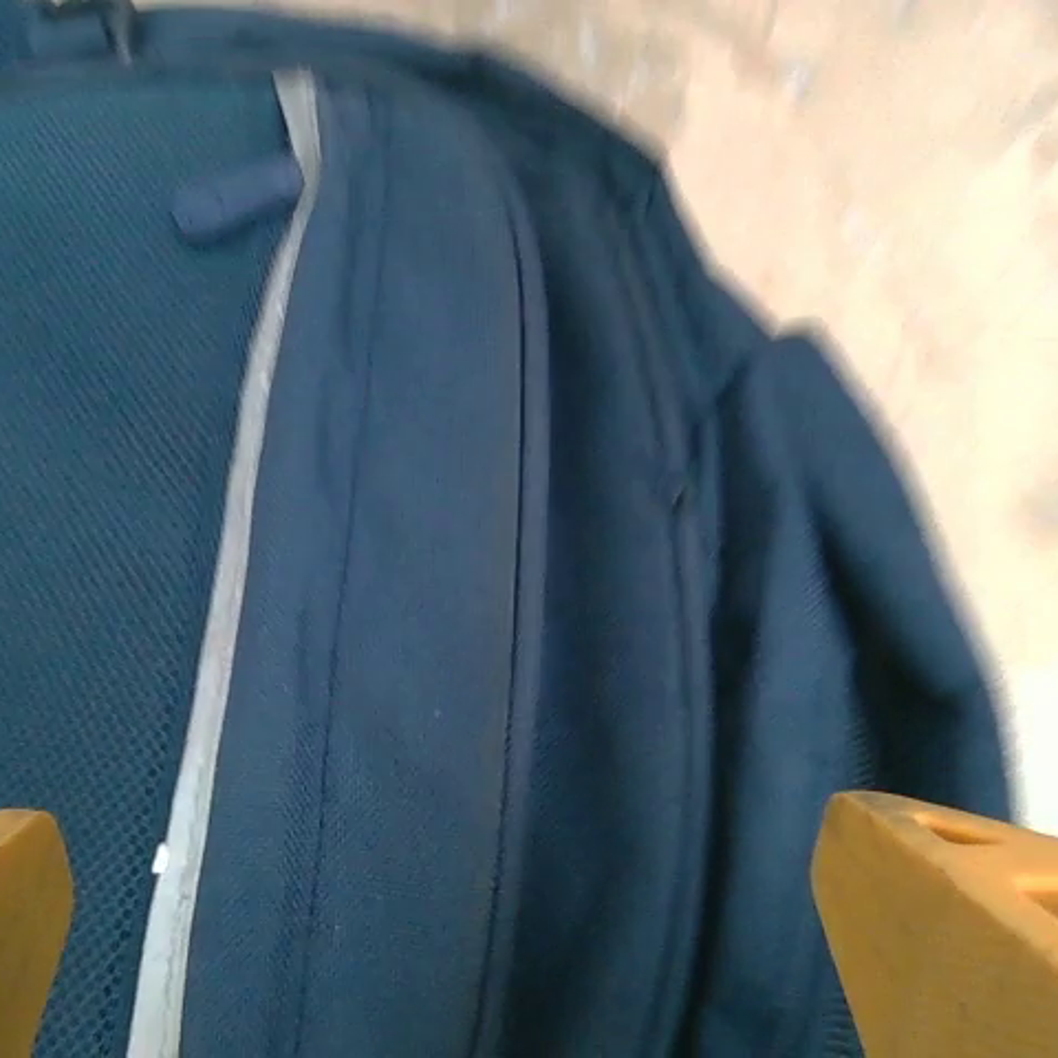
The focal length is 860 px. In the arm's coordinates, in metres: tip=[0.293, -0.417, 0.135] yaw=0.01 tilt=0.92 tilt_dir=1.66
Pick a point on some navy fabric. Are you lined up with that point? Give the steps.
Navy fabric: pixel (594, 605)
Spot straight below the gripper: (460, 868)
Gap right in the picture ~ 0.024 m
Gap up in the picture ~ 0.045 m
Picture right, in the arm's axes = (cos(yaw), sin(yaw)) = (cos(0.01), sin(0.01)) = (1.000, 0.010)
Picture up, in the arm's axes = (-sin(yaw), cos(yaw)) = (-0.010, 1.000)
Move = gap right * picture right + gap up * picture up = 0.024 * (1.000, 0.010) + 0.045 * (-0.010, 1.000) = (0.024, 0.045) m
Goal = tip + move = (0.293, -0.417) + (0.024, 0.045) = (0.317, -0.372) m
Length of the move = sqrt(0.024**2 + 0.045**2) = 0.051 m
Lined up (within 0.02 m)? 0.051 >= 0.02, so no
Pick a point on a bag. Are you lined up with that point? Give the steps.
Bag: pixel (281, 474)
Spot straight below the gripper: (460, 868)
Gap right in the picture ~ -0.031 m
Gap up in the picture ~ 0.067 m
Picture right, in the arm's axes = (cos(yaw), sin(yaw)) = (cos(0.01), sin(0.01)) = (1.000, 0.010)
Picture up, in the arm's axes = (-sin(yaw), cos(yaw)) = (-0.010, 1.000)
Move = gap right * picture right + gap up * picture up = -0.031 * (1.000, 0.010) + 0.067 * (-0.010, 1.000) = (-0.032, 0.067) m
Goal = tip + move = (0.293, -0.417) + (-0.032, 0.067) = (0.261, -0.350) m
Length of the move = sqrt((-0.032)**2 + 0.067**2) = 0.074 m
Lined up (within 0.02 m)? 0.074 >= 0.02, so no
